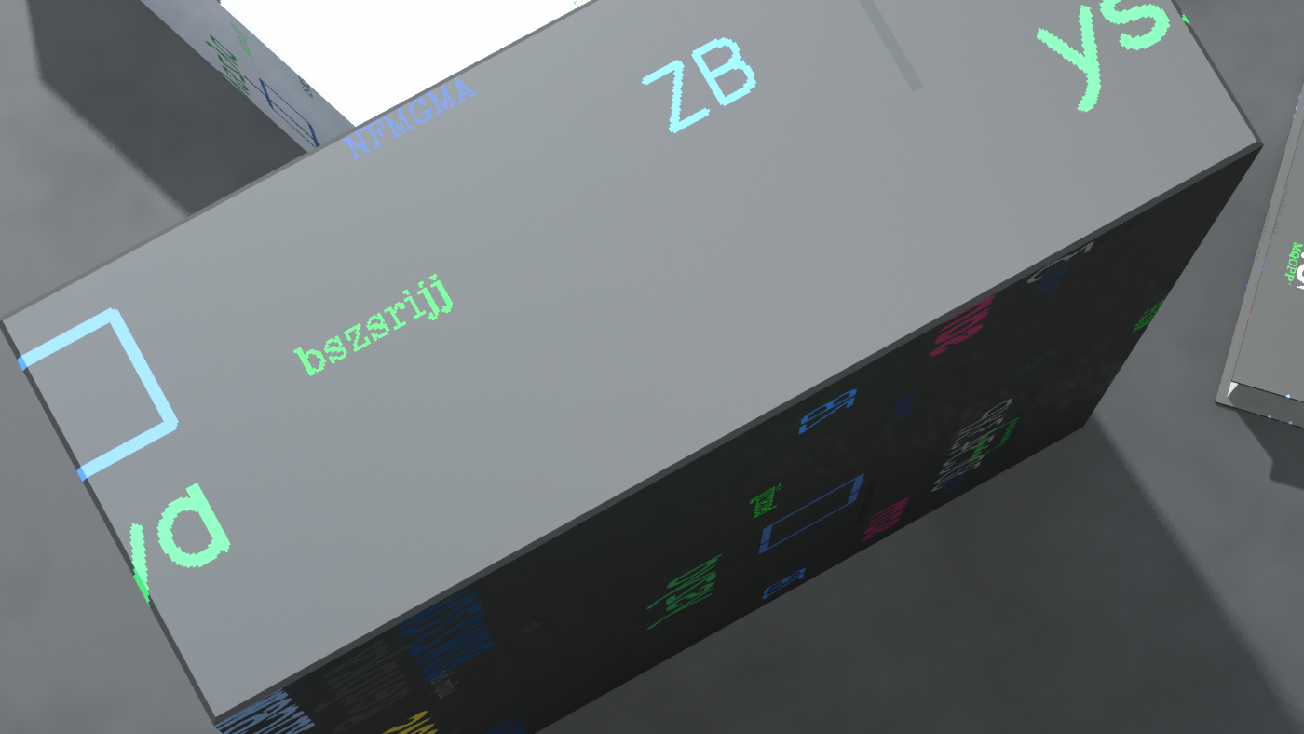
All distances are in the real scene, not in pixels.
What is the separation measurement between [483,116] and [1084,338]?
0.428 feet

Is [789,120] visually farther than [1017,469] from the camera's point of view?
No

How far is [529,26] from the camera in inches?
25.26

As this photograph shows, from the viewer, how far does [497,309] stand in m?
0.488

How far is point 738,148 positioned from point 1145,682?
23.4 centimetres

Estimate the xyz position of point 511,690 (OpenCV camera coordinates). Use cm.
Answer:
(-2.4, 5.4, 61.0)

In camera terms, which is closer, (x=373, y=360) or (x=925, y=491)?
(x=373, y=360)

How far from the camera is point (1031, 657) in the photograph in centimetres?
69.3

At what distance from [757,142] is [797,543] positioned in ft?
0.499

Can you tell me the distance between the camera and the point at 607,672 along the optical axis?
65.9 centimetres

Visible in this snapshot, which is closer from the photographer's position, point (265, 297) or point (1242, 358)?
point (265, 297)

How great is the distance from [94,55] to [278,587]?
10.23 inches

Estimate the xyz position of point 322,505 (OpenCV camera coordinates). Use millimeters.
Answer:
(-44, 18, 483)

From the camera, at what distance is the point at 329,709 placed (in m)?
0.519

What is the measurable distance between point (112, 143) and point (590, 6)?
238mm

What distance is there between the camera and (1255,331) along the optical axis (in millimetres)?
683

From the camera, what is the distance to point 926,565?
697 millimetres

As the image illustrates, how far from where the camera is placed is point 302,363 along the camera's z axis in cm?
48.7

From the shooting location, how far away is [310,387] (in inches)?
19.14

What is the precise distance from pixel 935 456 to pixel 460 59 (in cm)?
11.0

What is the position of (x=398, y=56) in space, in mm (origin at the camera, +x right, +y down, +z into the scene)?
(-45, -55, 641)
